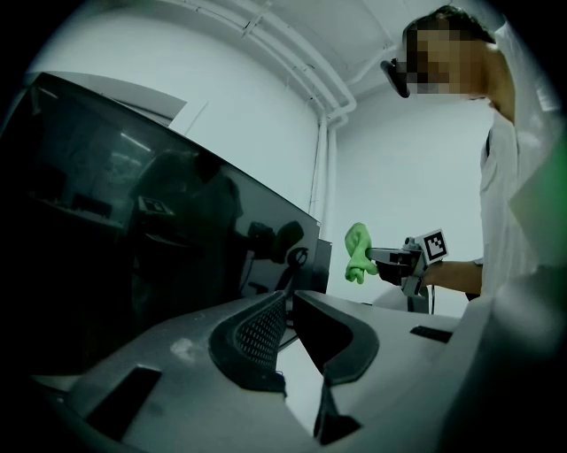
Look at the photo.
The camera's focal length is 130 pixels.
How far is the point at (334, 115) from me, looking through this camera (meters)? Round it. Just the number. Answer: 1.27
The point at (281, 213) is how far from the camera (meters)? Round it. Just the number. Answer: 0.25
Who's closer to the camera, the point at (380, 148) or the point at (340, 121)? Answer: point at (380, 148)
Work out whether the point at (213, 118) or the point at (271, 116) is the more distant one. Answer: point at (271, 116)
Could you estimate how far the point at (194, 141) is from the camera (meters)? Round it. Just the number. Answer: 0.54
